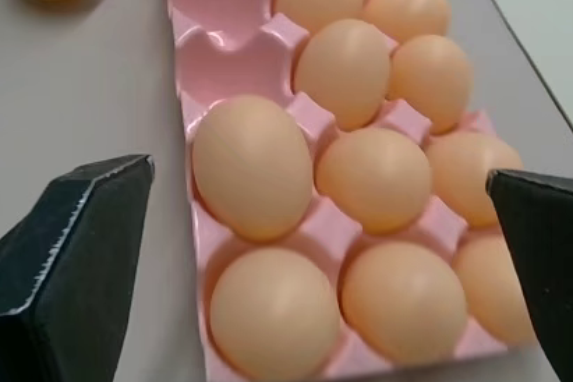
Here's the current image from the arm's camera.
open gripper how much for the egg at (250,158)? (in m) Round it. 0.04 m
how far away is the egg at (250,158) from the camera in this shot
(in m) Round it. 0.17 m
